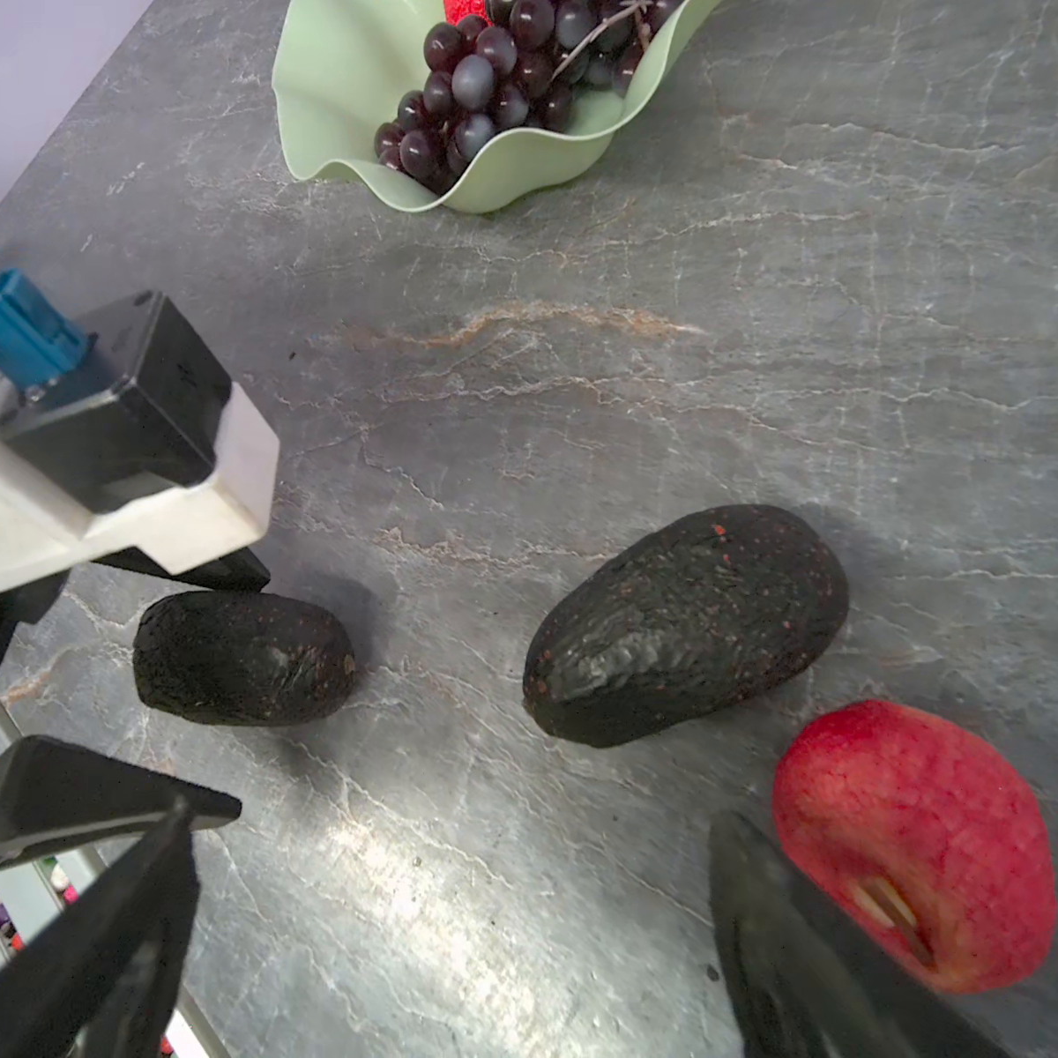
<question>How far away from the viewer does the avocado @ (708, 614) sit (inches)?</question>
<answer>approximately 6.0 inches</answer>
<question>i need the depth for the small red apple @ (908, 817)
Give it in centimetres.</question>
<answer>approximately 12.2 centimetres</answer>
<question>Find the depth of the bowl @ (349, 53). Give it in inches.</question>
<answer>approximately 12.5 inches</answer>
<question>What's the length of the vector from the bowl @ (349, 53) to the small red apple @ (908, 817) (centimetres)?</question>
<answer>approximately 38.0 centimetres</answer>
